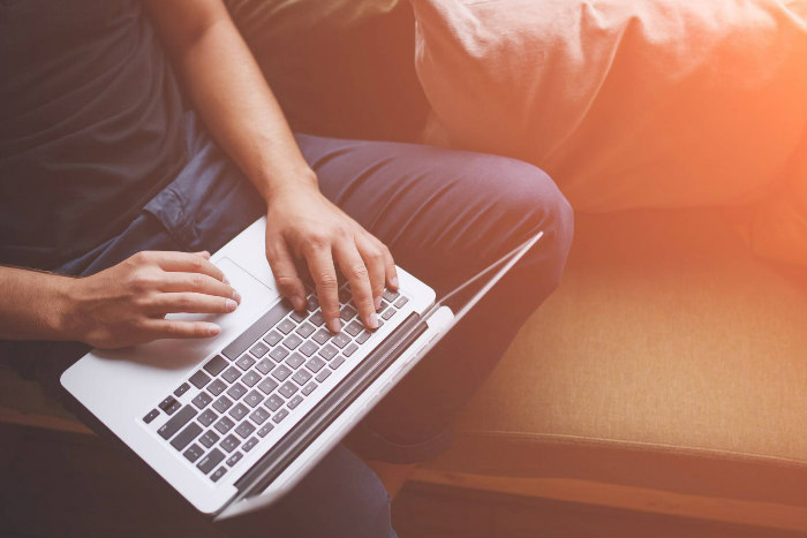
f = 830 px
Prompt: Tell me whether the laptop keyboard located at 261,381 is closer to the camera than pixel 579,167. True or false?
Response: True.

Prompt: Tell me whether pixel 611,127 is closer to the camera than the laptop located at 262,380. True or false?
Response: False.

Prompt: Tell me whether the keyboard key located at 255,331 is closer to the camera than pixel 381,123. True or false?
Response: True.

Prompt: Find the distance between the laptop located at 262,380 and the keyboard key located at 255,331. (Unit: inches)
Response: roughly 2.1 inches

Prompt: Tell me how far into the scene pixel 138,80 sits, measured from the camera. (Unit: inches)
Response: I'd say 38.1 inches.

